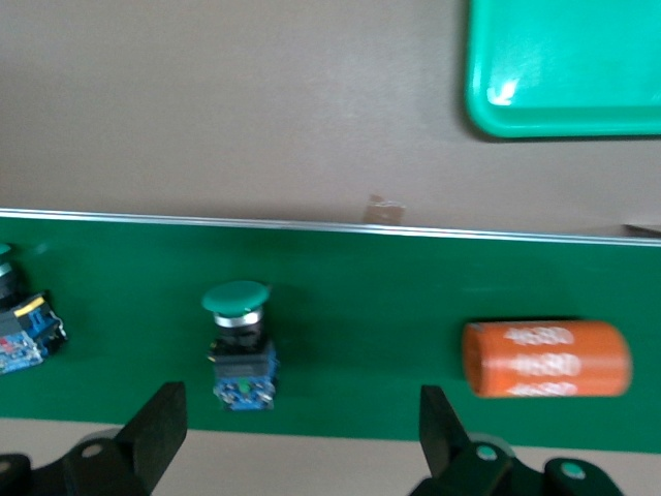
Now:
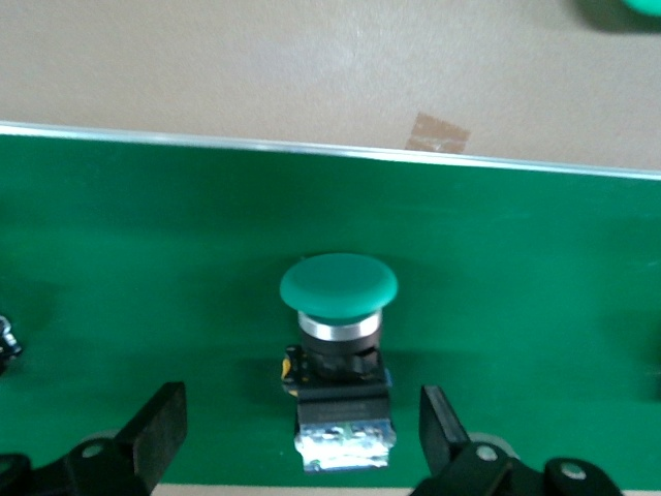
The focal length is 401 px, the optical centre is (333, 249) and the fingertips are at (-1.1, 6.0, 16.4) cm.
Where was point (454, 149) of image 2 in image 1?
[396, 218]
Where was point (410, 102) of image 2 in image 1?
[364, 188]
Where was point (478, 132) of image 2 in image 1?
[411, 207]
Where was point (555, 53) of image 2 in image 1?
[453, 156]
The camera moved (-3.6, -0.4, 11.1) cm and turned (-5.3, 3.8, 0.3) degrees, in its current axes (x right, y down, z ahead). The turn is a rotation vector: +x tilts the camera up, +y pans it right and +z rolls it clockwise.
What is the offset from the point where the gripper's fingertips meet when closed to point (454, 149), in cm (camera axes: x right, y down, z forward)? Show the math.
In image 1: (396, 218)
Lens distortion: small
Without the rotation = (396, 218) rotated by (5.3, -3.8, -0.3) degrees = (369, 180)
Parallax in x = 369 - 454 = -85 px
Pixels from centre = 369 - 333 = 36 px
Depth = (focal length * move right - pixels from centre * move ahead) / parallax = (401 * (-3.6) - 36 * 11.1) / (-85) = (-1443.6 - 399.6) / (-85) = -1843.2 / (-85) = 21.7 cm
Right of the camera = (x - centre x) * depth / focal length = (454 - 333) * 21.7 / 401 = 6.5 cm
Down from the camera = (y - centre y) * depth / focal length = (149 - 249) * 21.7 / 401 = -5.4 cm
Offset = (right, down, depth) - fingertips = (6.5, -5.4, 21.7) - (-1.1, 6.0, 16.4) = (7.6, -11.4, 5.3) cm
Between the fingers? no
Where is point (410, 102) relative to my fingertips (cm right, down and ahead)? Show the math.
In image 1: (364, 188)
Lens distortion: small
Without the rotation = (364, 188) rotated by (5.3, -3.8, -0.3) degrees = (337, 150)
Parallax in x = 337 - 410 = -73 px
Pixels from centre = 337 - 333 = 4 px
Depth = (focal length * move right - pixels from centre * move ahead) / parallax = (401 * (-3.6) - 4 * 11.1) / (-73) = (-1443.6 - 44.4) / (-73) = -1488 / (-73) = 20.4 cm
Right of the camera = (x - centre x) * depth / focal length = (410 - 333) * 20.4 / 401 = 3.9 cm
Down from the camera = (y - centre y) * depth / focal length = (102 - 249) * 20.4 / 401 = -7.5 cm
Offset = (right, down, depth) - fingertips = (3.9, -7.5, 20.4) - (-1.1, 6.0, 16.4) = (5.0, -13.5, 4.0) cm
Between the fingers? no
